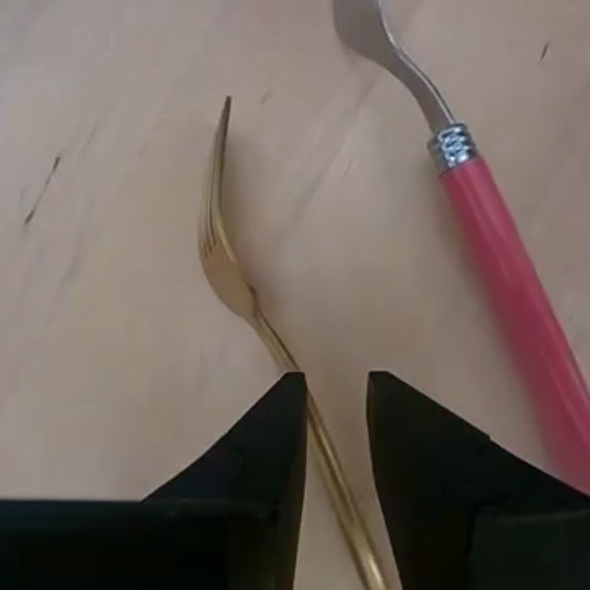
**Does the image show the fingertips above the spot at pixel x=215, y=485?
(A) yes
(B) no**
A

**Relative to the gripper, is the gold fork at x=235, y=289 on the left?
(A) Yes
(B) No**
A

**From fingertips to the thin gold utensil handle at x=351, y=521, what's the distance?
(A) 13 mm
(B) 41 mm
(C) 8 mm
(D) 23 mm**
B

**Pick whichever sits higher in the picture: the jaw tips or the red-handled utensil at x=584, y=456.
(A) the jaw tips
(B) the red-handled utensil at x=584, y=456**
A

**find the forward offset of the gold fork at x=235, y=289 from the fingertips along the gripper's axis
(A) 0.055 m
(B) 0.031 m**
B

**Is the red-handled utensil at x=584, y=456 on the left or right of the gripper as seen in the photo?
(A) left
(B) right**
B

